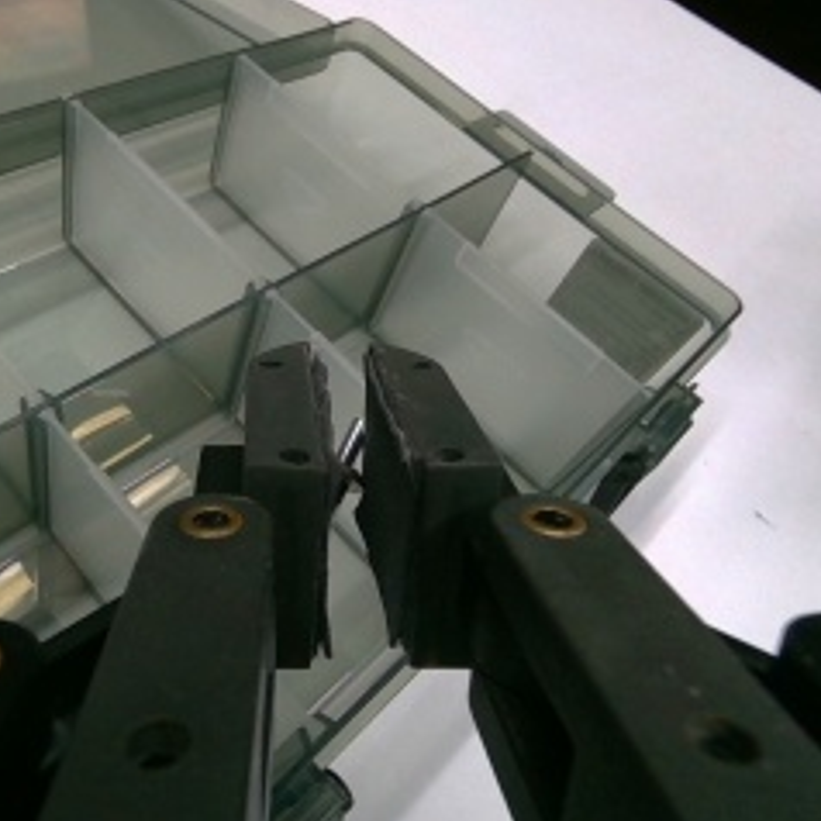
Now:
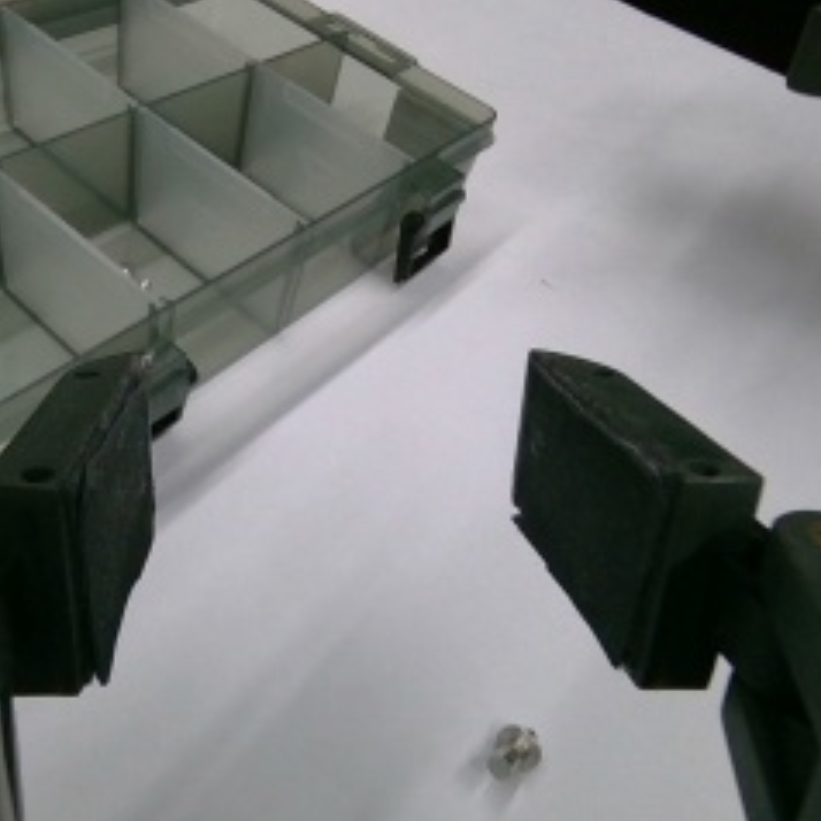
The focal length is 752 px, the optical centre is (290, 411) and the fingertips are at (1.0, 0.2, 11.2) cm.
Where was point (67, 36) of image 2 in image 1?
[153, 126]
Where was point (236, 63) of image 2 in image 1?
[388, 199]
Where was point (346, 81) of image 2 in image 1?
[513, 211]
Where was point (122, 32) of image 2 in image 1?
[226, 119]
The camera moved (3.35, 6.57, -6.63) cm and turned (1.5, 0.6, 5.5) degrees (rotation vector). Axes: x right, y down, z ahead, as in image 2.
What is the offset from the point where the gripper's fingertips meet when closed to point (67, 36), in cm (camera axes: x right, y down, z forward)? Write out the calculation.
Match in image 1: (153, 126)
Lens distortion: small
Without the rotation = (153, 126) rotated by (-1.5, -0.6, -5.5) degrees = (121, 162)
Disparity in y = 162 - 36 = 126 px
Pixels from centre = 162 - 411 = -249 px
Depth = (focal length * move down - pixels from centre * move ahead) / disparity = (752 * 6.57 - (-249) * (-6.63)) / 126 = (4940.64 - 1650.87) / 126 = 3289.77 / 126 = 26.1 cm
Right of the camera = (x - centre x) * depth / focal length = (67 - 290) * 26.1 / 752 = -7.7 cm
Down from the camera = (y - centre y) * depth / focal length = (36 - 411) * 26.1 / 752 = -13.0 cm
From the fingertips = (right, down, depth) - fingertips = (-7.7, -13.0, 26.1) - (1.0, 0.2, 11.2) = (-8.7, -13.2, 14.9) cm
Is that point where the fingertips would close? no
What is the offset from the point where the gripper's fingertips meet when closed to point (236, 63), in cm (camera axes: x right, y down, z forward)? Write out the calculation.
Match in image 1: (388, 199)
Lens distortion: small
Without the rotation = (388, 199) rotated by (-1.5, -0.6, -5.5) degrees = (360, 212)
Disparity in y = 212 - 63 = 149 px
Pixels from centre = 212 - 411 = -199 px
Depth = (focal length * move down - pixels from centre * move ahead) / disparity = (752 * 6.57 - (-199) * (-6.63)) / 149 = (4940.64 - 1319.37) / 149 = 3621.27 / 149 = 24.3 cm
Right of the camera = (x - centre x) * depth / focal length = (236 - 290) * 24.3 / 752 = -1.7 cm
Down from the camera = (y - centre y) * depth / focal length = (63 - 411) * 24.3 / 752 = -11.2 cm
From the fingertips = (right, down, depth) - fingertips = (-1.7, -11.2, 24.3) - (1.0, 0.2, 11.2) = (-2.7, -11.4, 13.1) cm
Is that point where the fingertips would close? no
